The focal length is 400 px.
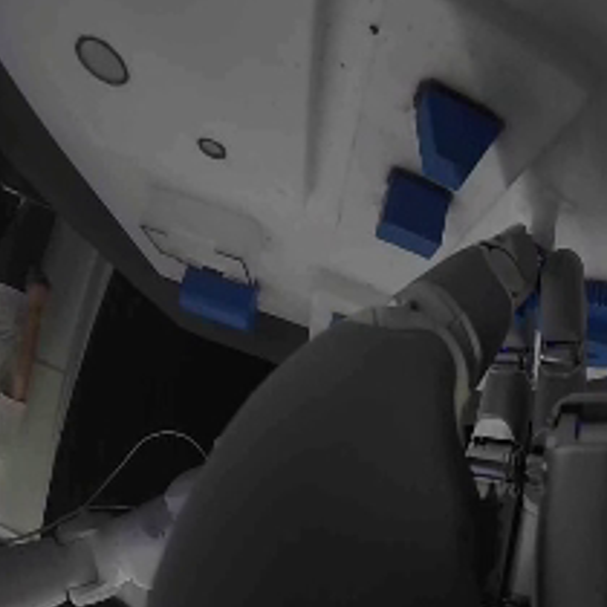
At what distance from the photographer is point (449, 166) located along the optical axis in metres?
0.09

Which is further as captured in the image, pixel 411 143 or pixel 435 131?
pixel 411 143

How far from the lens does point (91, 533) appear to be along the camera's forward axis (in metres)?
0.55

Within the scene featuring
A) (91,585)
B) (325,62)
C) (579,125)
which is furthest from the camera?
(91,585)

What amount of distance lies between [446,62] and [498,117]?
0.02 m

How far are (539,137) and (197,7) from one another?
0.10 metres

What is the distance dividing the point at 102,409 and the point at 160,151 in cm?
198.3

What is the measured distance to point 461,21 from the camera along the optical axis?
7.6cm

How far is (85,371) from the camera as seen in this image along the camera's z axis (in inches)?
76.88

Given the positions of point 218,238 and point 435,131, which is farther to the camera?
point 218,238

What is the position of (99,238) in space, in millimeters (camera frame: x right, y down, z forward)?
(-229, -62, 427)

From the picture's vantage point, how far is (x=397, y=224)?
0.415 feet

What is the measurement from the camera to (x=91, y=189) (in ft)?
1.00

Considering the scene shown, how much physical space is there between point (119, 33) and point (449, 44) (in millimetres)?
104

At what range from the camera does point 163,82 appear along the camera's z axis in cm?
13.6

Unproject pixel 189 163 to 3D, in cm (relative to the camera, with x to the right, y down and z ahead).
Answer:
(-5.4, -5.2, 18.2)

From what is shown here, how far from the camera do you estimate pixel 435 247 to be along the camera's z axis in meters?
0.13

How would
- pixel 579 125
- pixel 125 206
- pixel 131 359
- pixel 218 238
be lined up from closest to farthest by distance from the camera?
pixel 579 125
pixel 218 238
pixel 125 206
pixel 131 359

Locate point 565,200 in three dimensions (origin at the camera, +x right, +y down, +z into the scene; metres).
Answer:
(0.088, -0.032, 0.114)

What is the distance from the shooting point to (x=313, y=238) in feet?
0.74

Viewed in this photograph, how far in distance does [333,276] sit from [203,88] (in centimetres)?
14.6

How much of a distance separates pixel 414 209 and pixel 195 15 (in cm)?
8.3
